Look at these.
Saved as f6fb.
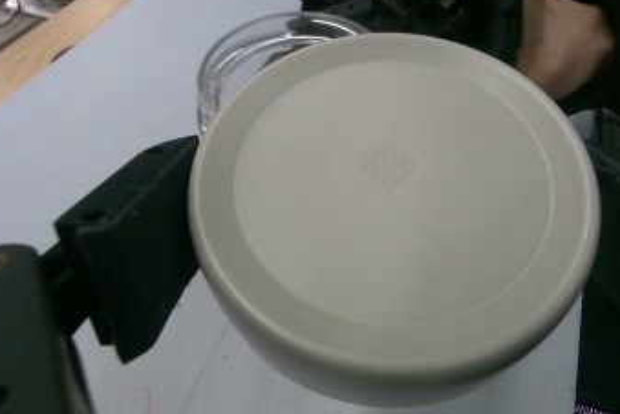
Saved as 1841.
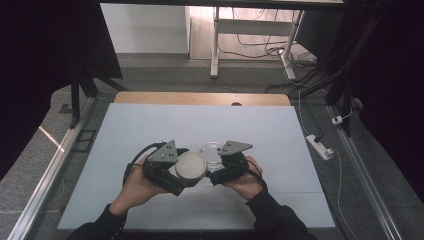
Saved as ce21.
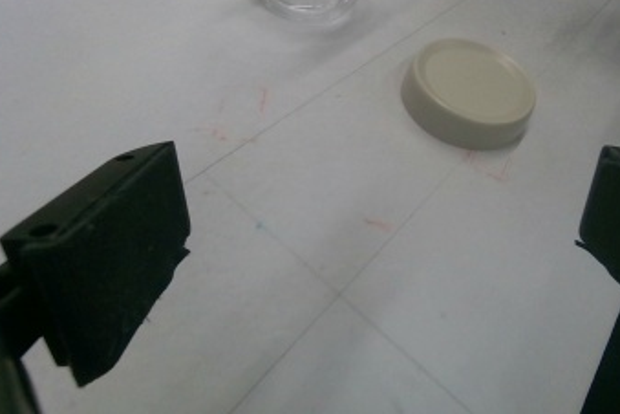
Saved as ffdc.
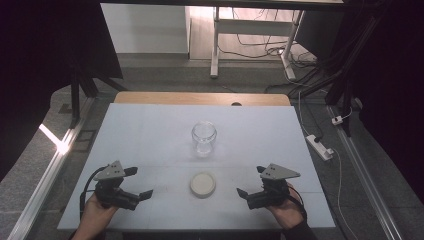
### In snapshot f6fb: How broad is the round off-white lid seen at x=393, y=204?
7.7 centimeters

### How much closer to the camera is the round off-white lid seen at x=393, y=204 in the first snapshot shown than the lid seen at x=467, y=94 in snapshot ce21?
16.3 centimeters

